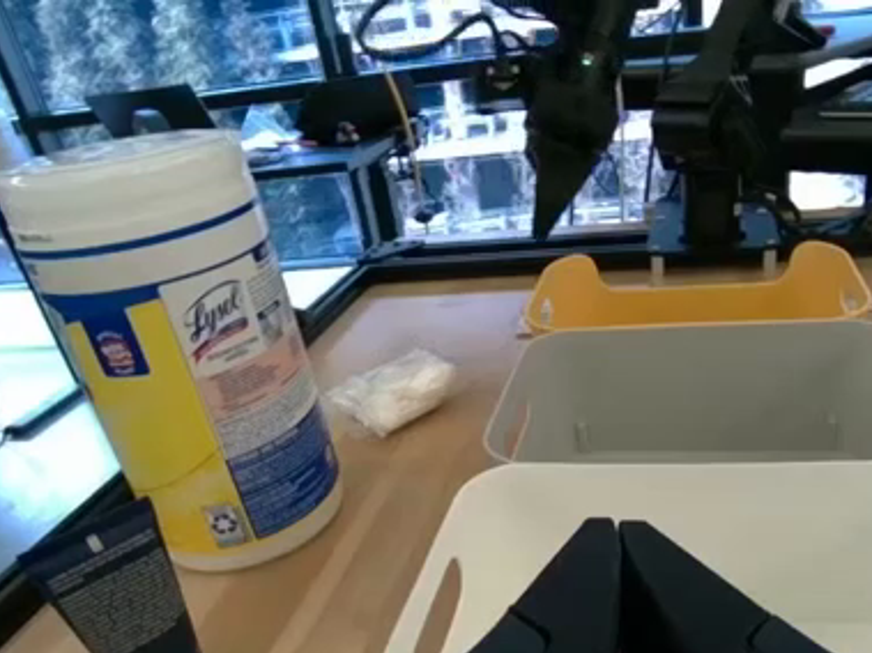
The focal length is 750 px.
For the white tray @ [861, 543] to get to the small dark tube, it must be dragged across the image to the left.
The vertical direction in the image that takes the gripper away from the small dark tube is up.
